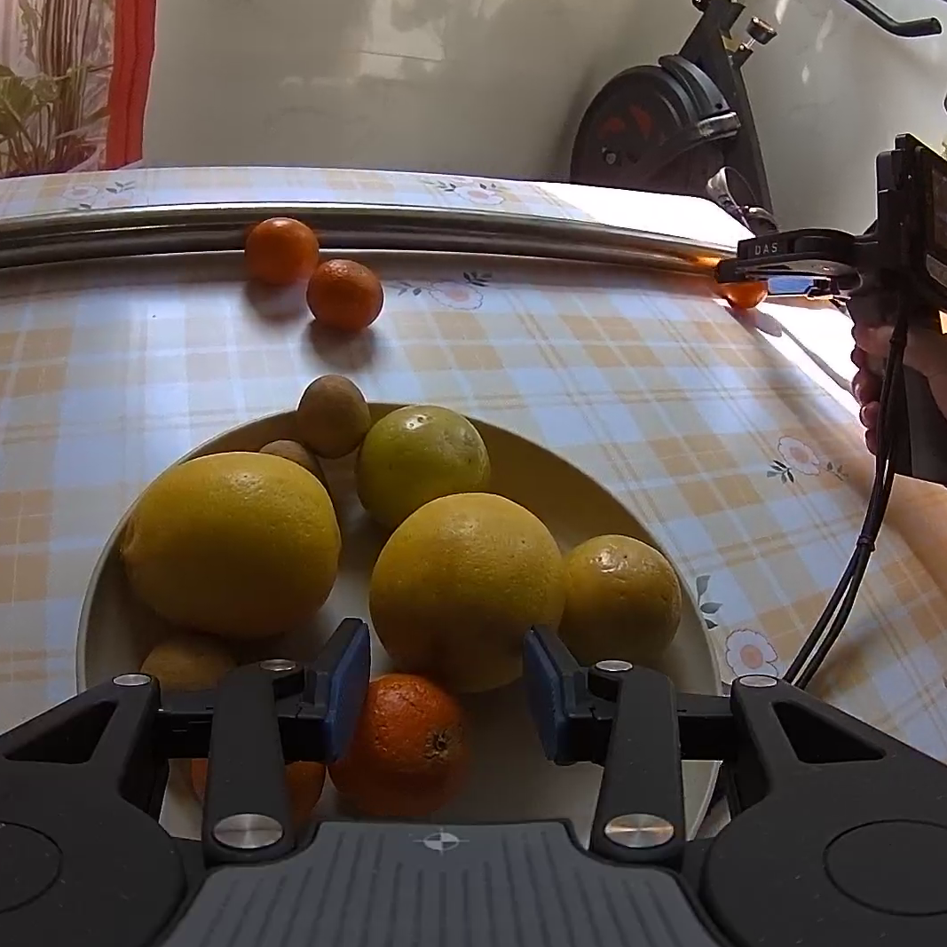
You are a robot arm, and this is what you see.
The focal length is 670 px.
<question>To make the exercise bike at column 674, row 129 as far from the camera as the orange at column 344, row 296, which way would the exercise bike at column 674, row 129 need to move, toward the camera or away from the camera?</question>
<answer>Toward the camera.</answer>
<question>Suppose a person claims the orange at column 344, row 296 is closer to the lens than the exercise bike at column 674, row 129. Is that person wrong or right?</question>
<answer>Right.</answer>
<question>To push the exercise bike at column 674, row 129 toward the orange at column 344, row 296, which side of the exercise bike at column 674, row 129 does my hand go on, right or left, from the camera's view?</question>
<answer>Right.</answer>
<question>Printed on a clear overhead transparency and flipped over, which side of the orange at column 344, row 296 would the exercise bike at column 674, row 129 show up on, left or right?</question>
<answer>Left.</answer>
